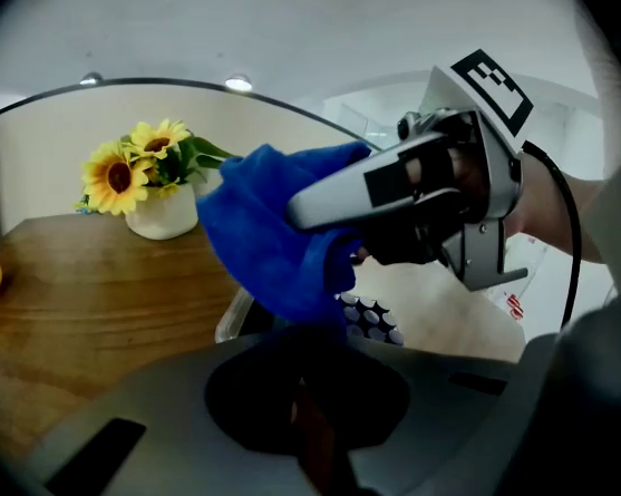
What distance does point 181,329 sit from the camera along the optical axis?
11.0 cm

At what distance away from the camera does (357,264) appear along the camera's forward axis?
0.975ft

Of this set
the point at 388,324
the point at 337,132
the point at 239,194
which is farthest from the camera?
the point at 337,132

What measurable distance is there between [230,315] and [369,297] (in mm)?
178

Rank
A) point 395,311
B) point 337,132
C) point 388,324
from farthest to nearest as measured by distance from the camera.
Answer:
point 337,132, point 395,311, point 388,324

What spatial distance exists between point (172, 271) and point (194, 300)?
57 millimetres

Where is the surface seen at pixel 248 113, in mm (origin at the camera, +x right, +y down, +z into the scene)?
(-132, -295, 292)

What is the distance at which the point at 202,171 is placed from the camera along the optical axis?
29.9 cm

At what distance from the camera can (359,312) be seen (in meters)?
0.154

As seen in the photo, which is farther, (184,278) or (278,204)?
(184,278)

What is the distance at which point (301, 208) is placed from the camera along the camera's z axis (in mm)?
101

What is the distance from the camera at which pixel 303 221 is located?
4.08 inches

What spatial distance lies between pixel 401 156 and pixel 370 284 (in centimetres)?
20.7

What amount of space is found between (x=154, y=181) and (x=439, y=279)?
0.571 meters

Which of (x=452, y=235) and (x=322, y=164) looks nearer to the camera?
(x=452, y=235)

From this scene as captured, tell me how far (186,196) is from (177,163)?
0.174ft

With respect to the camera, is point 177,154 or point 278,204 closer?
point 278,204

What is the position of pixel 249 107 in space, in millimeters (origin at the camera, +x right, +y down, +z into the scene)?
(-130, -307, 287)

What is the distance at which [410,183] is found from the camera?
7.9 cm

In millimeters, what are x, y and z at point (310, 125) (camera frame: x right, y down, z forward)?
(4, -320, 380)

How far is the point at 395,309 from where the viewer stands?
0.212m

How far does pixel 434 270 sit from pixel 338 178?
0.441 metres

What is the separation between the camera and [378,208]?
0.283ft
